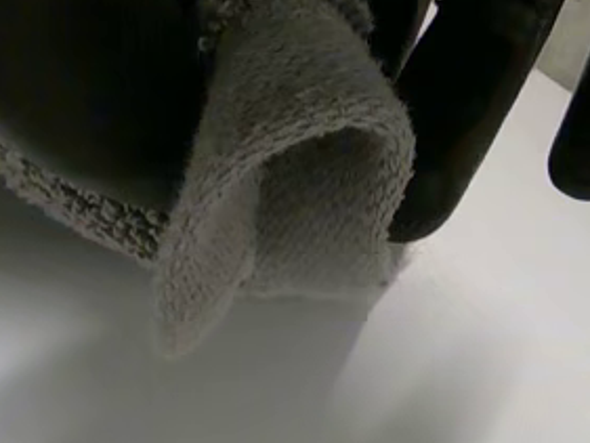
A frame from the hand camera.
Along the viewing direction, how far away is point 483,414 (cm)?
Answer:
22.5 cm
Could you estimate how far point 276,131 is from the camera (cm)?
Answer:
8.9 cm
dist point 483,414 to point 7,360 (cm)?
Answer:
12.8 cm
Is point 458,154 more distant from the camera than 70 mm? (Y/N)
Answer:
Y
